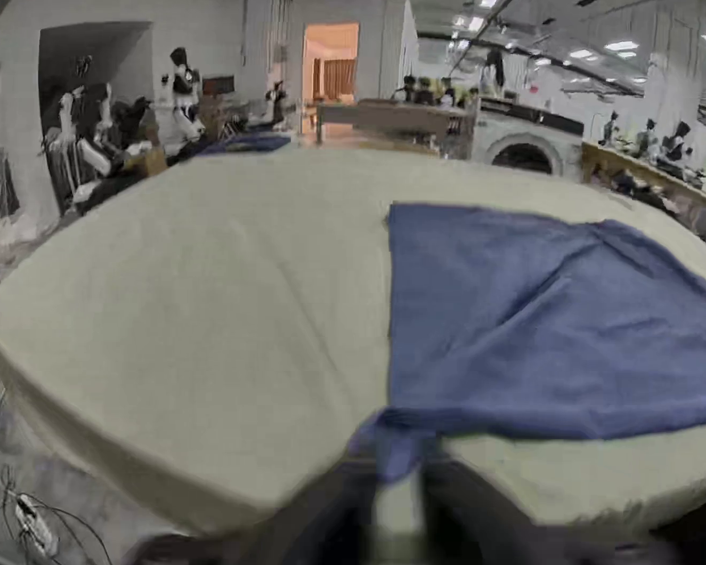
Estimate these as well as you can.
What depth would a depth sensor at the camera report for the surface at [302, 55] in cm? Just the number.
512.3
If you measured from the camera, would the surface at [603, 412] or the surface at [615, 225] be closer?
surface at [603, 412]
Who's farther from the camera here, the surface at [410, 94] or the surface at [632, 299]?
surface at [410, 94]
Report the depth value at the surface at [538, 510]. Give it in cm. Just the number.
12.0
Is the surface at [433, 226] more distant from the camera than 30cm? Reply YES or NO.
YES
